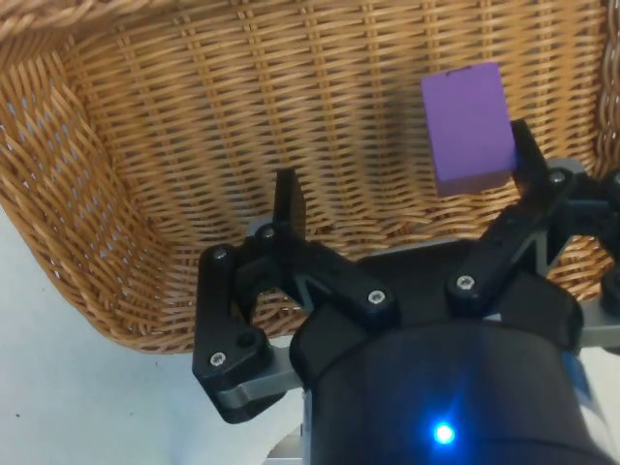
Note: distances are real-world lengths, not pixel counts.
How far off is the point at <584, 108> from the point at <346, 251>?
13.6 cm
What's the distance from my viewpoint to the point at <584, 108>?
28.4 cm
Is the point at <290, 22> at a shallower depth than the point at <346, 251>?
yes
Between the point at <506, 417> and the point at <109, 42>, what's closest to the camera?
the point at <506, 417>
